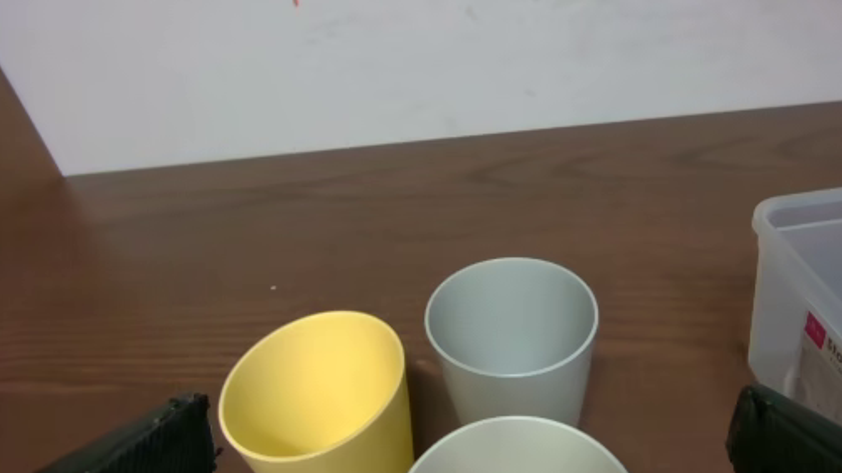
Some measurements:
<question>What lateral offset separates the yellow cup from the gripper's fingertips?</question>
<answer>76 mm to the left</answer>
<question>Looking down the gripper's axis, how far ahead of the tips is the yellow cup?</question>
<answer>133 mm</answer>
